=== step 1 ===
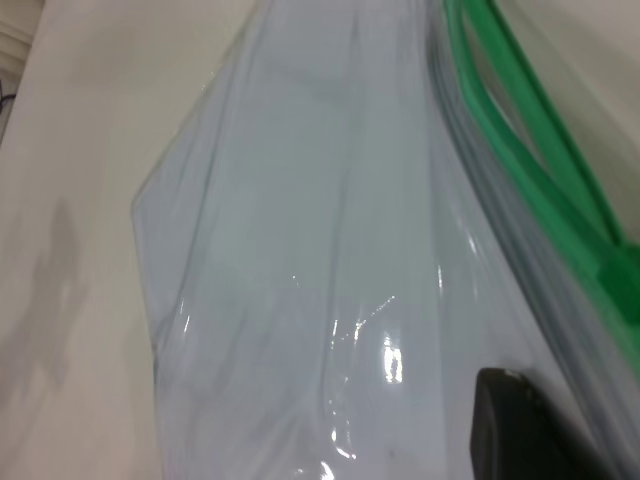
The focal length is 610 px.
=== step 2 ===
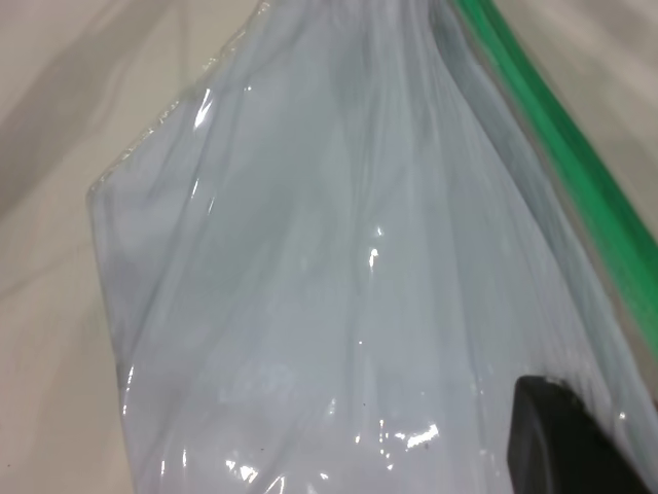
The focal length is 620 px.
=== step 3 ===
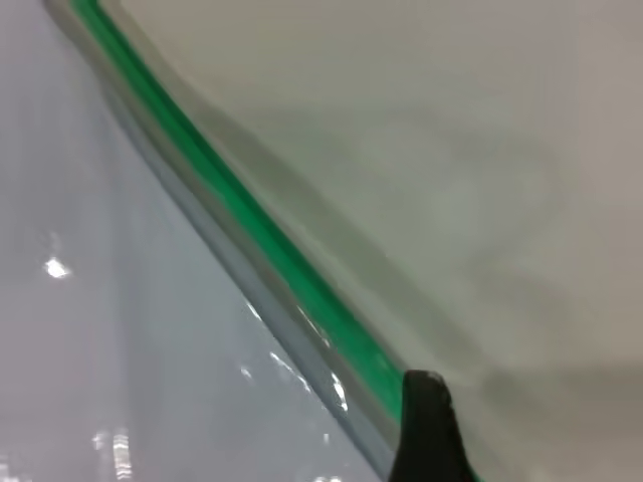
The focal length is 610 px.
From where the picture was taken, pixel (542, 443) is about 182mm away.
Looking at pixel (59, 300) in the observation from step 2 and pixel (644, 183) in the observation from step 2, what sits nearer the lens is pixel (644, 183) in the observation from step 2.
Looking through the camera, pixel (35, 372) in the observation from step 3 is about 224mm away.
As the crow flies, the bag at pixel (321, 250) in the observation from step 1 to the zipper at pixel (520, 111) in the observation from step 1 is 88mm.
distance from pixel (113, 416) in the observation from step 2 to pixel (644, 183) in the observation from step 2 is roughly 239mm
